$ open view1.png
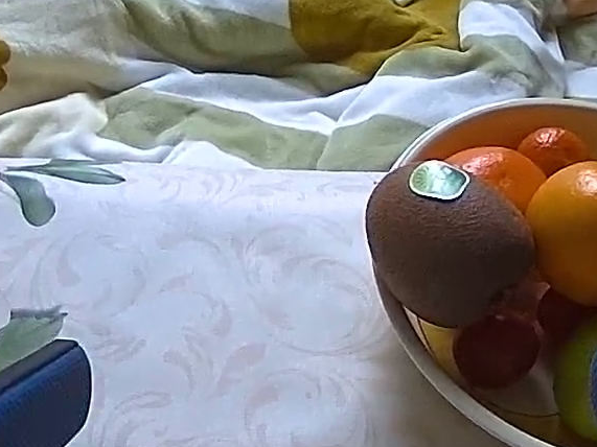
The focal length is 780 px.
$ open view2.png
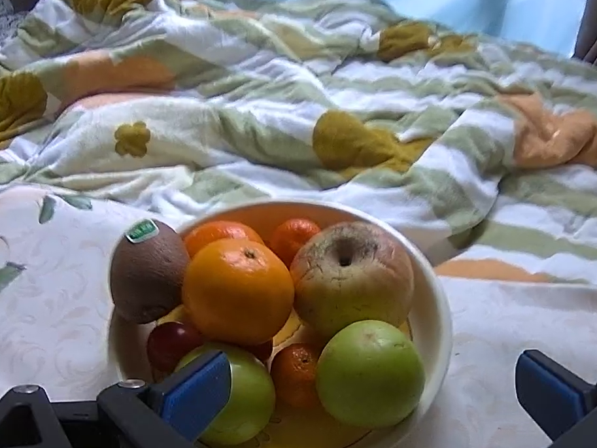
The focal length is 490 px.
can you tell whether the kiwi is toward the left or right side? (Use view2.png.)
left
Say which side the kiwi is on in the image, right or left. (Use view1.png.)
right
